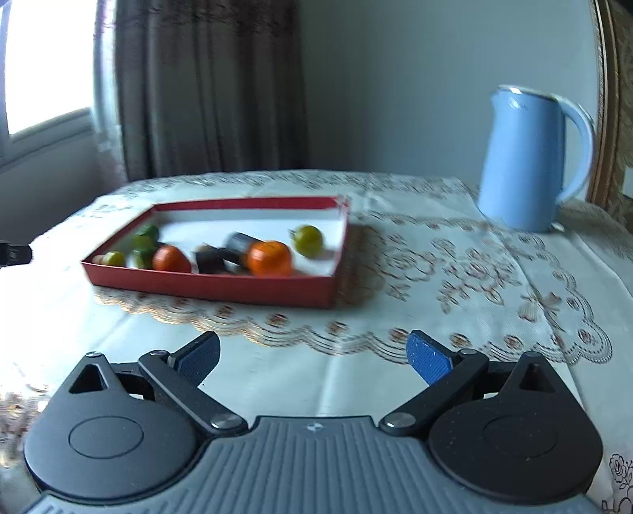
Suppose each object is pasted where the other one was. Is the green-yellow fruit @ (306, 238) now to the right or left of the light blue kettle?
right
Dragging the mouse pointer from the green-yellow fruit @ (306, 238) to the light blue kettle in this image, which way would it move, right or left?
right
